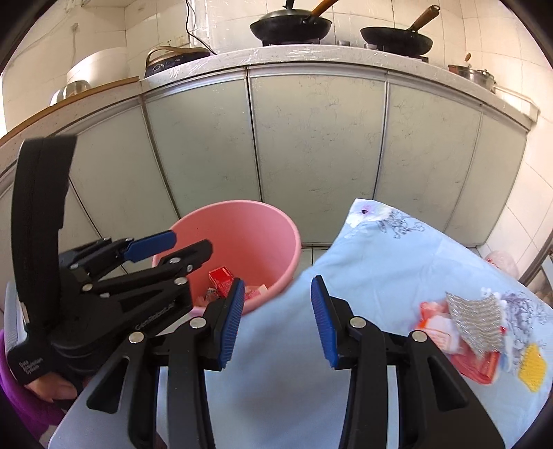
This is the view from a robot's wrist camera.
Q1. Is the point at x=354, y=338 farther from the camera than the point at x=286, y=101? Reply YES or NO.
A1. NO

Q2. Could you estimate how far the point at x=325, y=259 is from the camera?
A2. 272 millimeters

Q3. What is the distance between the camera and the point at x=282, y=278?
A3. 243 millimeters

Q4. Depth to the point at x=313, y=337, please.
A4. 197 millimeters

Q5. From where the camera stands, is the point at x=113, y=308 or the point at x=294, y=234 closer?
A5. The point at x=113, y=308

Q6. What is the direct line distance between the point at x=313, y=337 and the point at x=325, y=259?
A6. 107 millimeters

